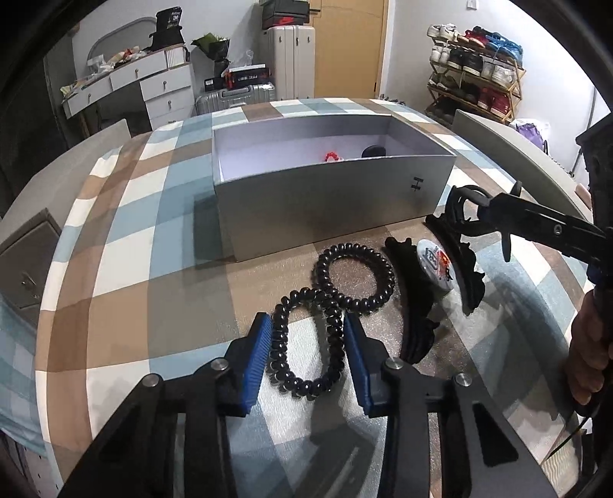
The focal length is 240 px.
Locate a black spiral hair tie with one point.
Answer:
[307, 341]

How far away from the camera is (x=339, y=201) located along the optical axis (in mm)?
146

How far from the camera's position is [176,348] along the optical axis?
118 mm

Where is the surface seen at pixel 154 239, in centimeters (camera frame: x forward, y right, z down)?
(17.1, -13.1, -1.9)

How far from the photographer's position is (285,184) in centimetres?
12.4

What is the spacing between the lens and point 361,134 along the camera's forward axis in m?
0.21

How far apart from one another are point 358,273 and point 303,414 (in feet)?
0.31

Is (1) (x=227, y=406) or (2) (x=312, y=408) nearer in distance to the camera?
(1) (x=227, y=406)

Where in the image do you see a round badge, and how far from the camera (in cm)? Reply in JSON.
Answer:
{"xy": [437, 261], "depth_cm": 14.6}

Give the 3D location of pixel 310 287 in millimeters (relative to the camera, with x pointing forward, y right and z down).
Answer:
(146, 2, 16)

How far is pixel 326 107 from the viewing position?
1.300ft

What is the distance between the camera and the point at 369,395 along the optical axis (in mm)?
66

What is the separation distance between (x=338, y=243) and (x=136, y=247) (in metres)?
0.17

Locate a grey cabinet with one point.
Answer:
(23, 253)

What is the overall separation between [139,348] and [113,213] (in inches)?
6.95

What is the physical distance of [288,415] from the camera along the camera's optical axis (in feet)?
0.33

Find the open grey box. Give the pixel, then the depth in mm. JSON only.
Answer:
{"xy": [326, 199], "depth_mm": 141}

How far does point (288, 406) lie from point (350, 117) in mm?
233

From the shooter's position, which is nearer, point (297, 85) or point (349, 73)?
point (297, 85)

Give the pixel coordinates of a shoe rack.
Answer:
(475, 73)

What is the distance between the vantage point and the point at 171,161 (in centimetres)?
26.0

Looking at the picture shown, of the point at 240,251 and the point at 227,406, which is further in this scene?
the point at 240,251
